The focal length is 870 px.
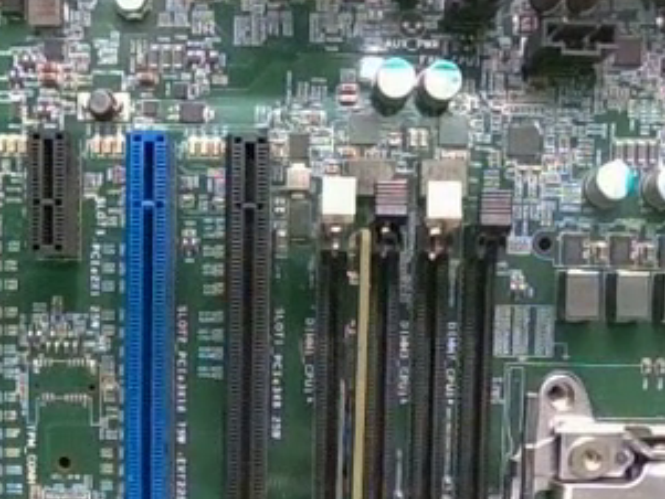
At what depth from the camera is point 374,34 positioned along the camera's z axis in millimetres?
192

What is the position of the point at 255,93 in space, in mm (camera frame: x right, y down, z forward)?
(-17, -33, 190)

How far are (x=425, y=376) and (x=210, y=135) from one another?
0.069 m

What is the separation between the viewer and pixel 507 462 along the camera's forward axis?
186 mm

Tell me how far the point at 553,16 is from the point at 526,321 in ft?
0.212

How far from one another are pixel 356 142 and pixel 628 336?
72 mm

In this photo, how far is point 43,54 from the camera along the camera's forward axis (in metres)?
0.189

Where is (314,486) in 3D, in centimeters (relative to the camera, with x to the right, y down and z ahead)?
(-0.4, 5.1, 18.5)

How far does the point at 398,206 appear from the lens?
170 mm

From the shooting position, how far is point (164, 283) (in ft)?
0.587

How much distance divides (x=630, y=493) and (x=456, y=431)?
0.039 metres

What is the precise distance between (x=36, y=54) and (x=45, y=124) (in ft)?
0.050

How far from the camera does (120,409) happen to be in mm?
185

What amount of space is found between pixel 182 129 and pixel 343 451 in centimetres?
7.7

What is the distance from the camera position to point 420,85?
7.26 inches

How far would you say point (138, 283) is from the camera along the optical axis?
6.96 inches

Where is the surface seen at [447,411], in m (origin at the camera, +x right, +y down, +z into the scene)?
(0.025, 0.035, 0.186)

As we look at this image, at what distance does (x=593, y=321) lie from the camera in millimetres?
189
